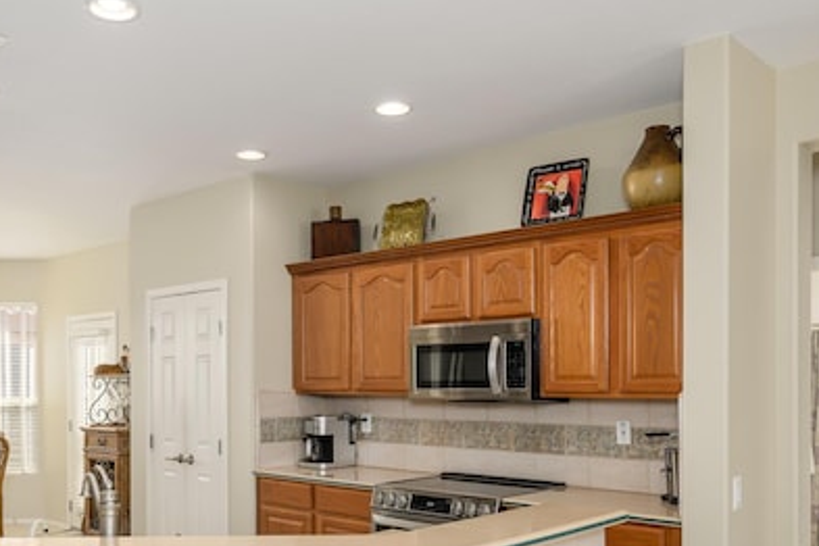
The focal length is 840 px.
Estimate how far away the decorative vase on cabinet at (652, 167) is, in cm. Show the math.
Endpoints: (652, 125), (652, 207)
Real size ≈ 35.3 cm
Size in pixels = 207 − 125 = 82 px
Depth = focal length × real size ÷ size in pixels = 840 × 35.3 ÷ 82 = 361.6 cm
